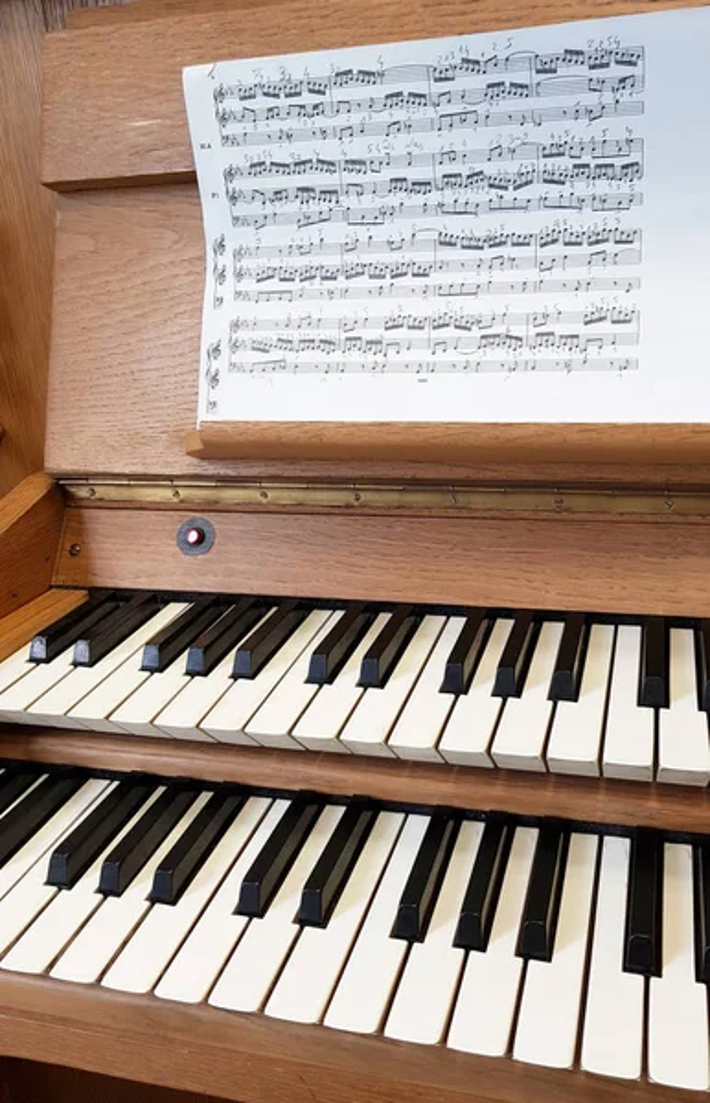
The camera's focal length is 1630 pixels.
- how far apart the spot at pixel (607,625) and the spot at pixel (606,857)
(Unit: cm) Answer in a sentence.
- Going straight from the spot at pixel (607,625) to the spot at pixel (606,857) covers 13.2 centimetres.
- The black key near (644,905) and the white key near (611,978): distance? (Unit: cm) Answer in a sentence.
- The vector from the black key near (644,905) to the white key near (611,978) has a length of 4.0 centimetres.
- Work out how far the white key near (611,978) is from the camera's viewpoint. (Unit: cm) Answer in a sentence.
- The depth of the white key near (611,978) is 71.7 centimetres.
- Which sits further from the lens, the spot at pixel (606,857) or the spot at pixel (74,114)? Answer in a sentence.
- In this photo, of the spot at pixel (74,114) and the spot at pixel (606,857), the more distant one is the spot at pixel (74,114).
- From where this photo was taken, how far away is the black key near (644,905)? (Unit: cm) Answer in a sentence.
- Seen from the camera, the black key near (644,905) lies at a depth of 74.0 centimetres.
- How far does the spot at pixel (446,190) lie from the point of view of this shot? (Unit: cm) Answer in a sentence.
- The distance from the camera to the spot at pixel (446,190) is 84.7 centimetres.
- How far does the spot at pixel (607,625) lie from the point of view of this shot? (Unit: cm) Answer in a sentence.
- The distance between the lens and the spot at pixel (607,625) is 86.3 centimetres.
